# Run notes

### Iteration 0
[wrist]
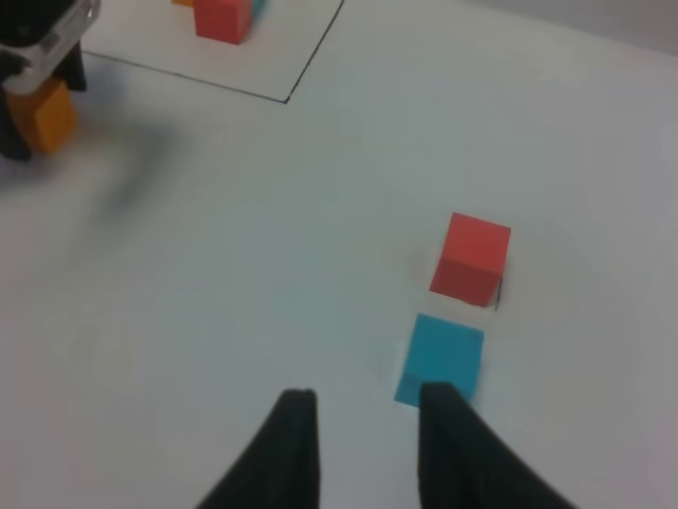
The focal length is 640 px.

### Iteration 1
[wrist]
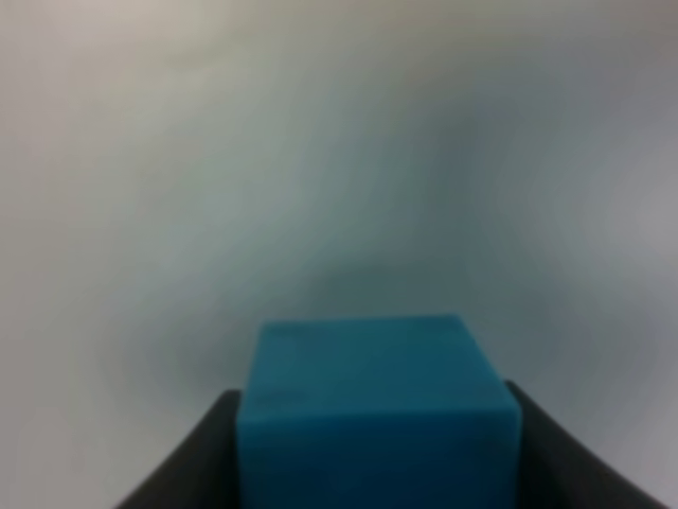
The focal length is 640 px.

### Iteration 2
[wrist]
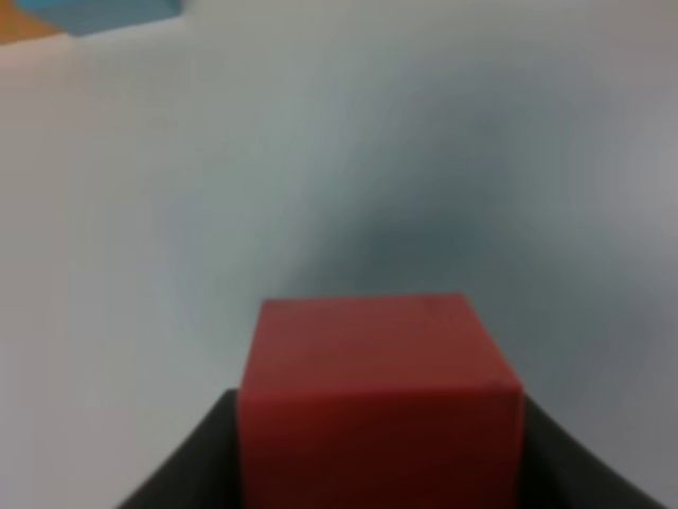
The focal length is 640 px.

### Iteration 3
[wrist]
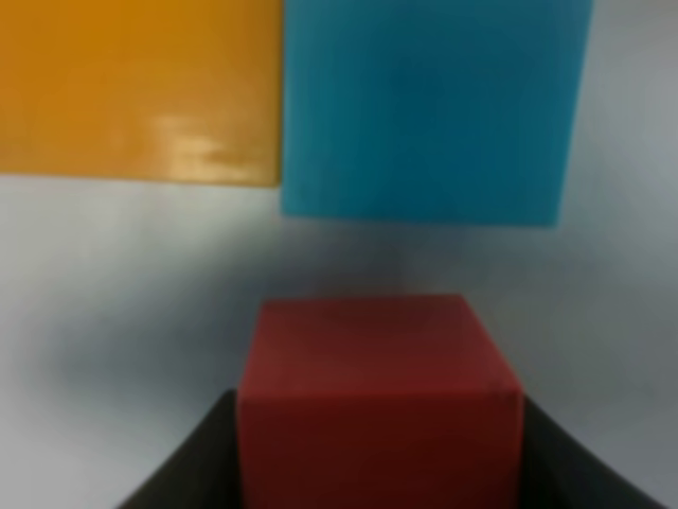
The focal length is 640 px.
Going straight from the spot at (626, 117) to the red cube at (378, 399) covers 0.075 metres.
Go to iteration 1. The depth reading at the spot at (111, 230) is 0.173 metres.
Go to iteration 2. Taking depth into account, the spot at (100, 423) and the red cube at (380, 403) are 0.172 metres apart.
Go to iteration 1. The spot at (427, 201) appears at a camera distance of 0.182 metres.
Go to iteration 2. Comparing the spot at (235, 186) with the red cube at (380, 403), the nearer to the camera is the red cube at (380, 403).
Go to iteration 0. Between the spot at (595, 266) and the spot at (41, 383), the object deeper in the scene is the spot at (595, 266).
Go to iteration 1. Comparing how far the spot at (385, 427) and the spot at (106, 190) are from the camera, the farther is the spot at (106, 190).
